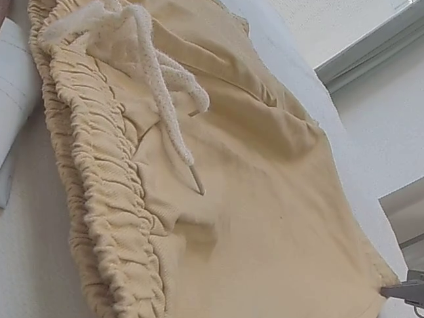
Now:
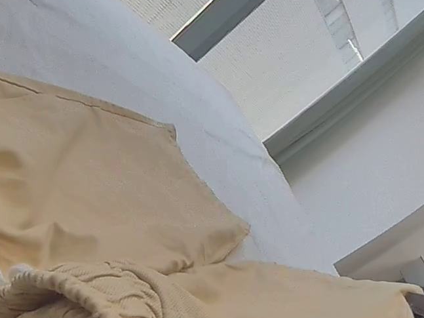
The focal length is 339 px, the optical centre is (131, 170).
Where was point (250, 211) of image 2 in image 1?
[308, 120]
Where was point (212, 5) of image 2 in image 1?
out of view
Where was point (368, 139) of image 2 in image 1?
[414, 83]
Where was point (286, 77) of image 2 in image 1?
[334, 10]
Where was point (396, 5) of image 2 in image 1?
out of view
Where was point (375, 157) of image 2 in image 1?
[419, 102]
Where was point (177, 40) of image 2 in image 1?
out of view
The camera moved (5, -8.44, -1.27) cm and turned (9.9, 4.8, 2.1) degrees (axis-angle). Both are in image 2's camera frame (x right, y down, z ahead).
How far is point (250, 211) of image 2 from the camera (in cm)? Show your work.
Match in image 1: (308, 120)
Lens distortion: too large to triangulate
Estimated depth ≈ 67.4 cm
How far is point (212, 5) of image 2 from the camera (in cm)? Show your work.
Match in image 1: out of view, so can't triangulate
Estimated depth ≈ 141.9 cm
